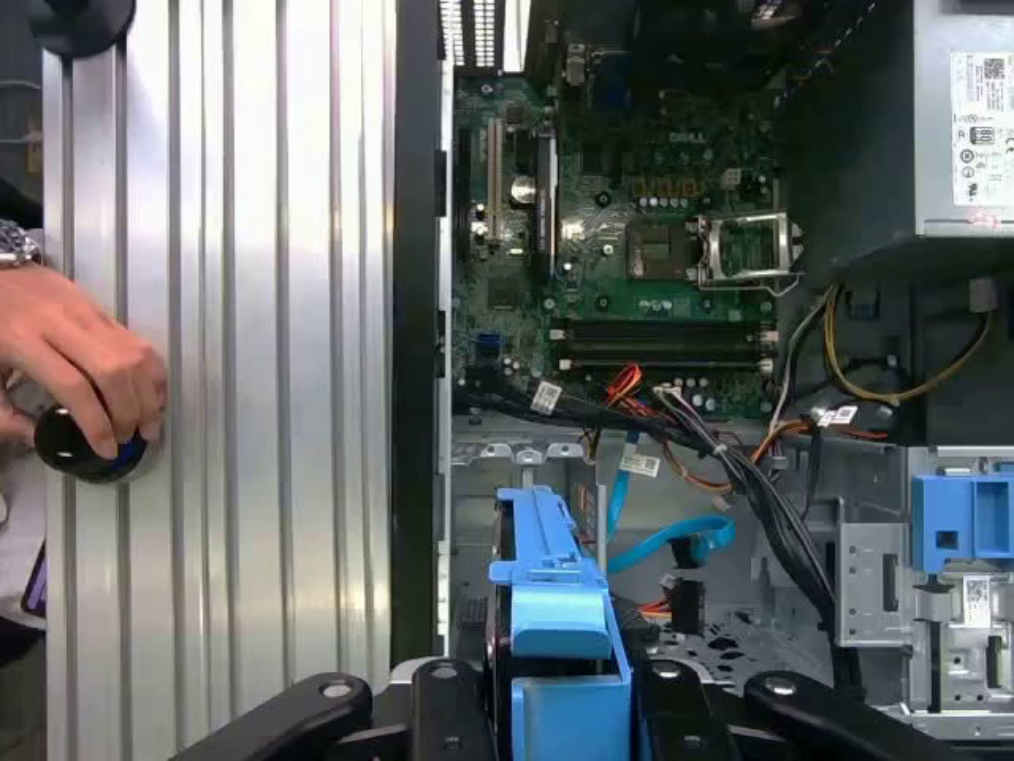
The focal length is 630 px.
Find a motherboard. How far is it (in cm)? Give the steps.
Location: (625, 237)
Opposite edges: (598, 393), (637, 109)
Size in the image = √((637 − 598)² + (393 − 109)²) = 287 px
True size ≈ 20.9 cm
Distance = focal length × true size ÷ size in the image = 630 × 20.9 ÷ 287 = 45.9 cm
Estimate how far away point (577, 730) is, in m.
0.107
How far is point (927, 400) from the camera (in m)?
0.440
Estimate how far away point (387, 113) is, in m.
0.470
